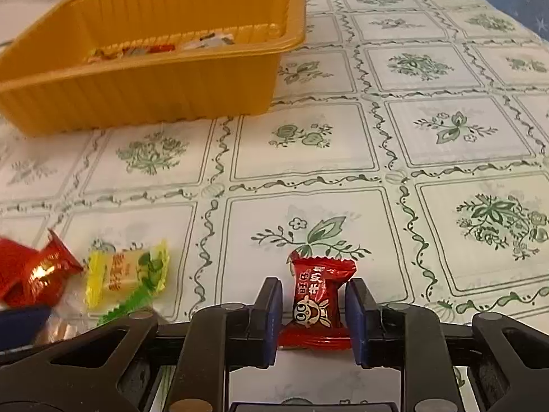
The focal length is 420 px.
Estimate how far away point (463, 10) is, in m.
0.418
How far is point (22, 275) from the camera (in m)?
0.170
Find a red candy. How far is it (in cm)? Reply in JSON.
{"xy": [317, 301], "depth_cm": 13.8}
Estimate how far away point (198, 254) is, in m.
0.196
